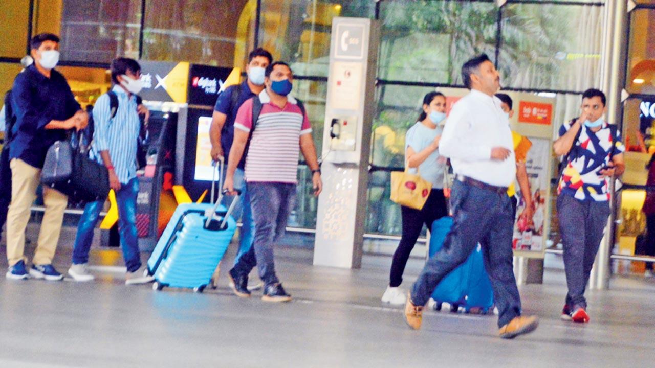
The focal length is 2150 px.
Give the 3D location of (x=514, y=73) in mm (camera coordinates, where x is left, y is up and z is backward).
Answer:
(-2449, 1448, -28266)

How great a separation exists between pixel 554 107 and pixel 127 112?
5.20 metres

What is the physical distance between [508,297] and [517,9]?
15567mm

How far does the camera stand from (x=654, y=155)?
89.3 ft

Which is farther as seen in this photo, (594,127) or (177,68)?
(177,68)

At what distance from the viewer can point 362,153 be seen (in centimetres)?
2267

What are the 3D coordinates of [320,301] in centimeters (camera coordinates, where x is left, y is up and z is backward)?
(5, -87, -1593)

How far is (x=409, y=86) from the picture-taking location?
28.4 meters

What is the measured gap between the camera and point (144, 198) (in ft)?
75.6

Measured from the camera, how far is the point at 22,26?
30391 millimetres

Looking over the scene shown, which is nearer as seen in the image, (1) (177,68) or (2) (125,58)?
(2) (125,58)

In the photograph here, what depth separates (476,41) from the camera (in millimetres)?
28391

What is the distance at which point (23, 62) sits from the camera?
2898cm

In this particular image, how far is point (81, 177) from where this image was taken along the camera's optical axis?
52.9 feet

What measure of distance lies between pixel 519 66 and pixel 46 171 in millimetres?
13369

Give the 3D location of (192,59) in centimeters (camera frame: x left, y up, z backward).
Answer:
(189, 174, -3003)

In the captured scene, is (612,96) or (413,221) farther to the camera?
(612,96)

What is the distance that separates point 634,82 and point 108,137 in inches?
485

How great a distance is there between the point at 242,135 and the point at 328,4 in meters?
13.8

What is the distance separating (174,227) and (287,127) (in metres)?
1.23

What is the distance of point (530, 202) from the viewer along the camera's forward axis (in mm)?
15102
